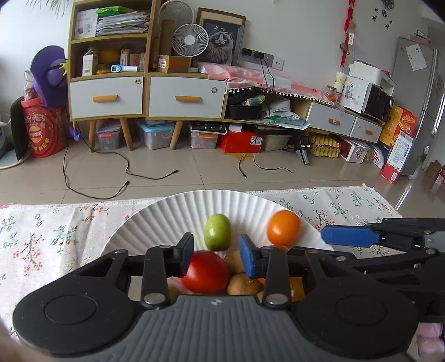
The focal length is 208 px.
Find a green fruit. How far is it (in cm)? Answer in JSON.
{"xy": [217, 232], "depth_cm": 18.0}
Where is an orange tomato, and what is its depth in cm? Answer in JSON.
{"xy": [283, 228], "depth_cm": 18.2}
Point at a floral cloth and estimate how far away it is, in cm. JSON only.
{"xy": [50, 236], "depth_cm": 18.0}
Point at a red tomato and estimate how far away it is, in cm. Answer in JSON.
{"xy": [207, 272], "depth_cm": 15.2}
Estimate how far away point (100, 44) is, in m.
0.717
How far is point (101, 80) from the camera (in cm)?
72.8
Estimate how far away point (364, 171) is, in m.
1.378
